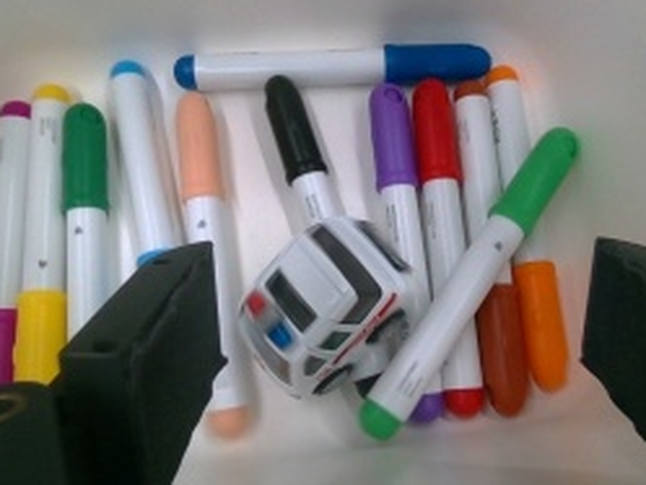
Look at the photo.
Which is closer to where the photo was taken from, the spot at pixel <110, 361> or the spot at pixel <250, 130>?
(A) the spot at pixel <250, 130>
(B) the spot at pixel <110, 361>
B
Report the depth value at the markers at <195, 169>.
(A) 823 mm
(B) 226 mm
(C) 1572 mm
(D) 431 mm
B
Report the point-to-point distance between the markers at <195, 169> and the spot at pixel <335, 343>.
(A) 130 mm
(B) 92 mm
B
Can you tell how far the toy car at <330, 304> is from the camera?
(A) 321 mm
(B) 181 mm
B
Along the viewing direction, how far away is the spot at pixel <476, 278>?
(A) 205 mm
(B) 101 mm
A
